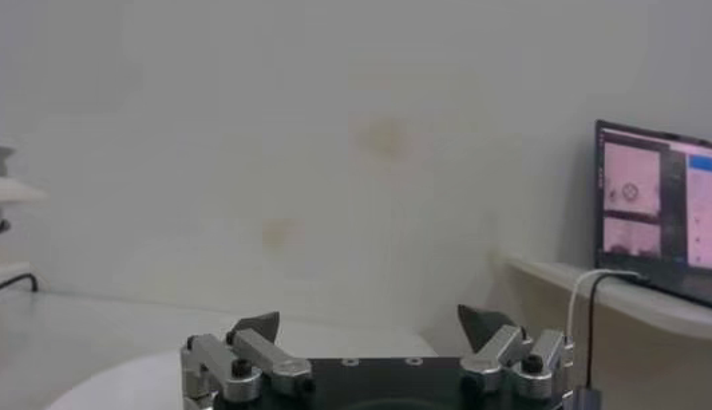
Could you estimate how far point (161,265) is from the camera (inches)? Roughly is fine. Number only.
27
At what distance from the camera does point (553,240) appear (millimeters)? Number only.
789
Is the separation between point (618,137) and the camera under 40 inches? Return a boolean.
true
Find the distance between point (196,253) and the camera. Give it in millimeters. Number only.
692
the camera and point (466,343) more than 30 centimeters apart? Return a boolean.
true
